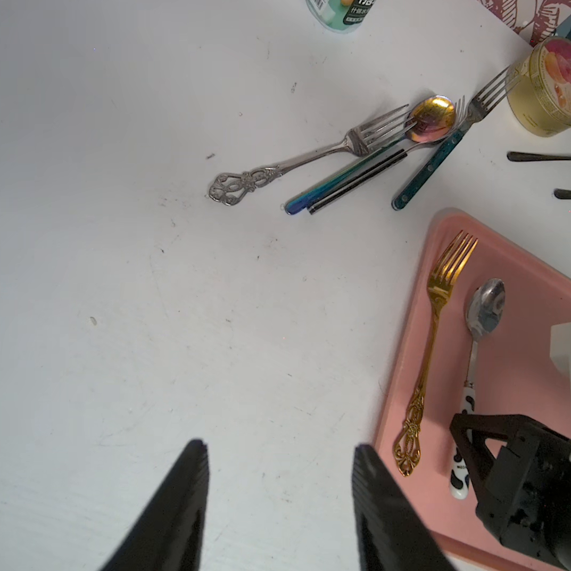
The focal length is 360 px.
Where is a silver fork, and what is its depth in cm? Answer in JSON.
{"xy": [380, 131], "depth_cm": 35.6}
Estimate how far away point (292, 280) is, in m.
0.298
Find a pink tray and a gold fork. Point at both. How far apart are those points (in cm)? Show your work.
Pink tray: pixel (540, 291), depth ≈ 38.3 cm
Gold fork: pixel (455, 257), depth ≈ 34.6 cm
Offset in the image plane ≈ 11.4 cm
Depth offset = 38.3 - 34.6 = 3.7 cm
Straight-line distance = √(offset in the image plane² + depth offset²) = √(11.4² + 3.7²) = 12.0 cm
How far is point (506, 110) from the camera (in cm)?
42.2
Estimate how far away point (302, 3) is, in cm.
35.3
